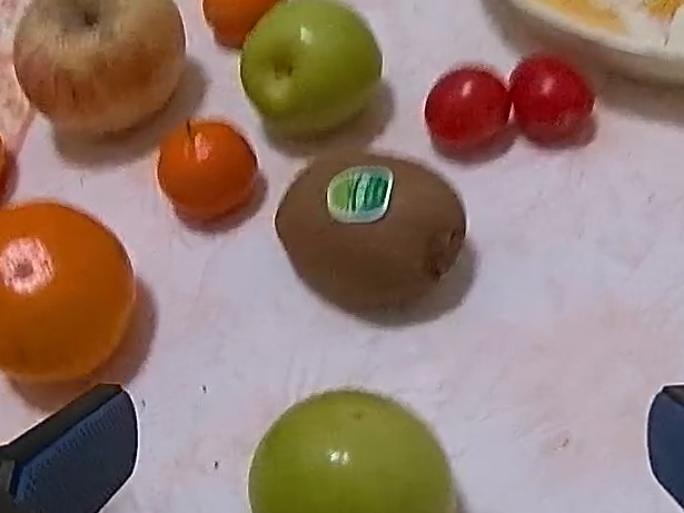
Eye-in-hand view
Which one is physically more compact, the green apple located at (352, 484) or the red apple located at (469, 102)?
[A] the green apple
[B] the red apple

[B] the red apple

camera-relative depth of the green apple located at (352, 484) versus the red apple located at (469, 102): farther or closer?
[A] closer
[B] farther

[A] closer

Horizontally in the photo, is the path from the red apple located at (469, 102) to the green apple located at (352, 484) to the right or to the left?
[A] left
[B] right

[A] left

Measured from the camera's view, what's the offset of the kiwi located at (370, 228) from the red apple located at (469, 102) in left/right, up/down and forward/back?
[A] 35 mm right, 44 mm up, 48 mm back
[B] 35 mm left, 44 mm down, 48 mm back
[C] 35 mm right, 44 mm down, 48 mm back
[D] 35 mm left, 44 mm up, 48 mm back

[B] 35 mm left, 44 mm down, 48 mm back

Which way in the image, up or down, should the robot move the kiwi to put it at the green apple located at (352, 484)?
[A] down
[B] up

[A] down

